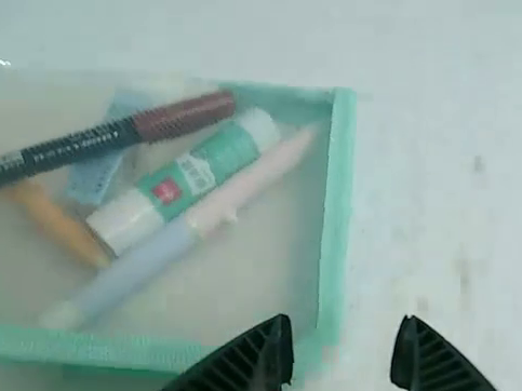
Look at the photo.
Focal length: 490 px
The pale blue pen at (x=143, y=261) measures 1.5 cm across.
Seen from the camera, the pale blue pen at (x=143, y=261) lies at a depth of 20.5 cm.
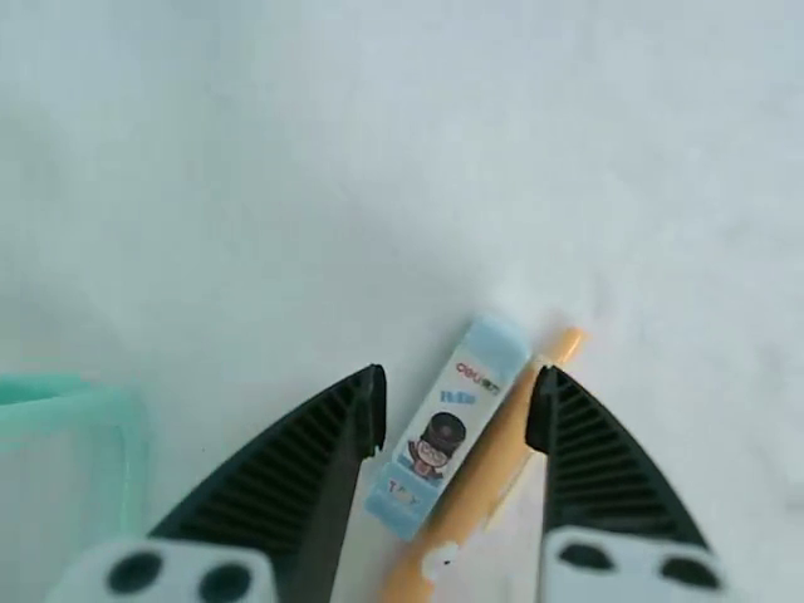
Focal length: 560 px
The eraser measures 1.7 cm across.
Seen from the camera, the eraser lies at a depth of 15.2 cm.
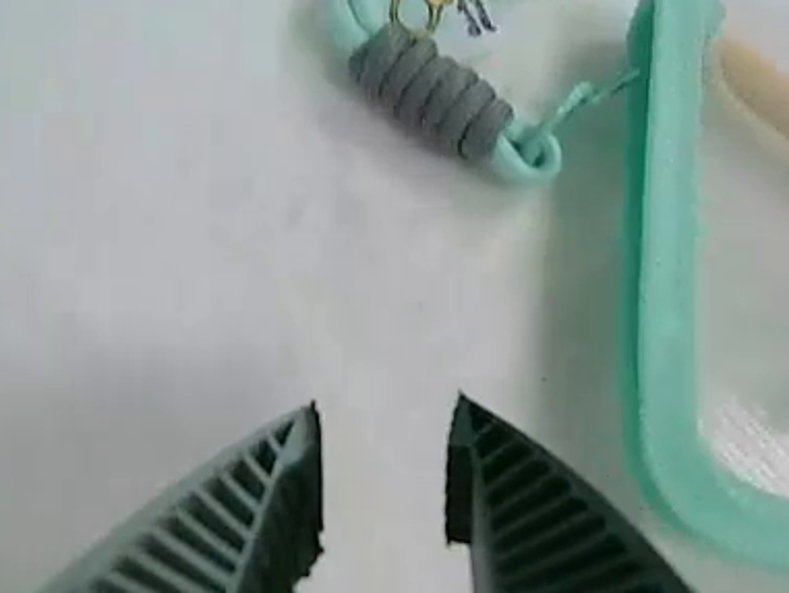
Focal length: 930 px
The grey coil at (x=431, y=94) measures 2.0 cm across.
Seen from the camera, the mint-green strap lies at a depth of 23.3 cm.
